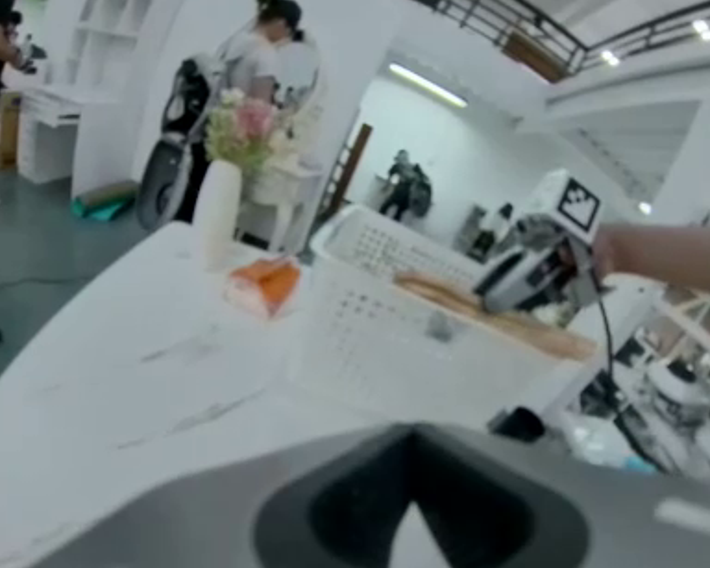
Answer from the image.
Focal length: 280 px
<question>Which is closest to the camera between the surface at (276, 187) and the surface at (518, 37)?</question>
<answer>The surface at (276, 187).</answer>
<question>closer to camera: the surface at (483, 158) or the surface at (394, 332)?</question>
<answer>The surface at (394, 332).</answer>
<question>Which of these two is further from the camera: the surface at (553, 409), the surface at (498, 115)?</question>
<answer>The surface at (498, 115).</answer>
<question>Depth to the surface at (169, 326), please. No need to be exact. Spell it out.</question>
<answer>Thirty-eight centimetres.</answer>
